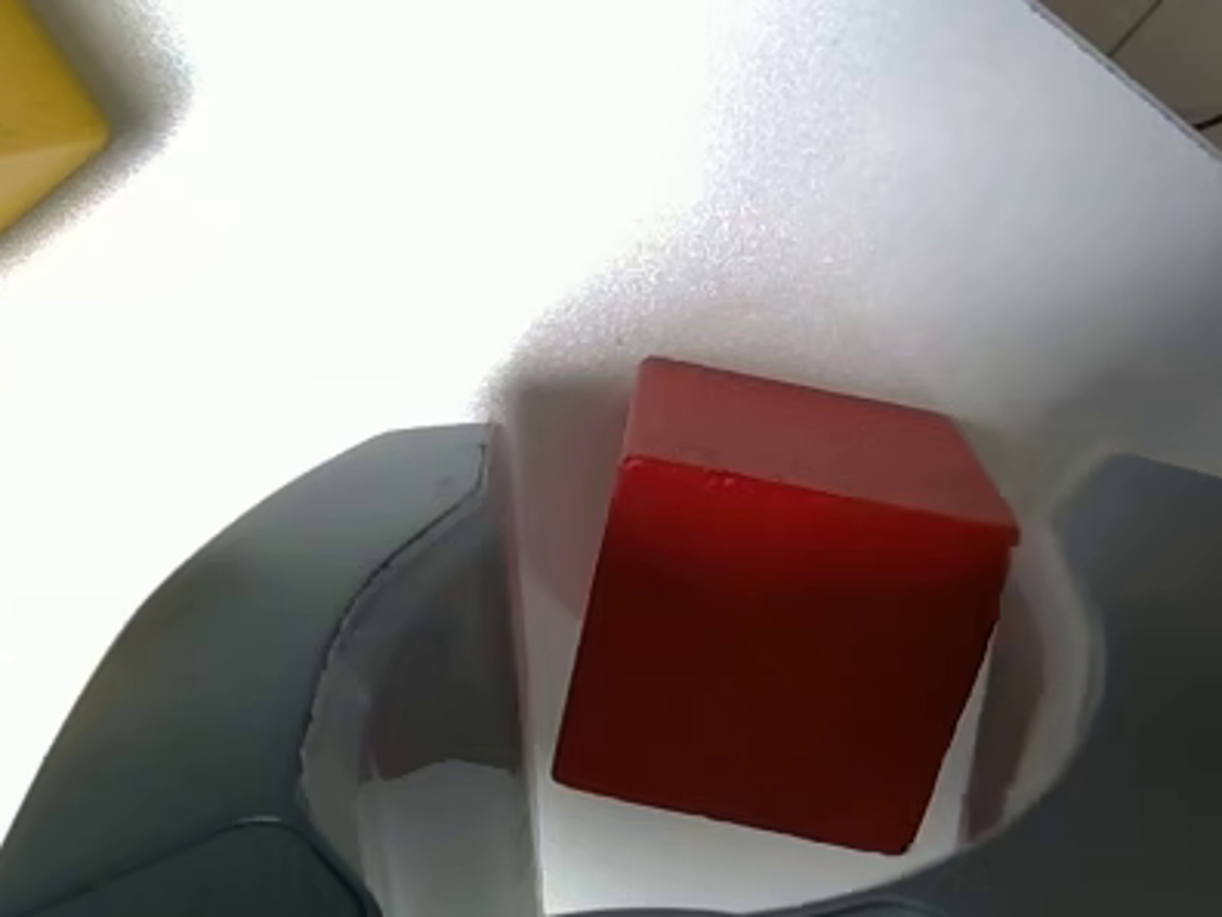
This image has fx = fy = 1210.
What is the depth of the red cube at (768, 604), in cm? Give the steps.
Actual size ≈ 4.0 cm
Opposite edges: (595, 568), (985, 651)
Size in pixels = √((985 − 595)² + (651 − 568)²) = 399 px
Depth = focal length × actual size ÷ size in pixels = 1210 × 4.0 ÷ 399 = 12.1 cm
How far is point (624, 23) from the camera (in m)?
0.14
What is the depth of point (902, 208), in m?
0.14
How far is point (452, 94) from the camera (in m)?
0.14
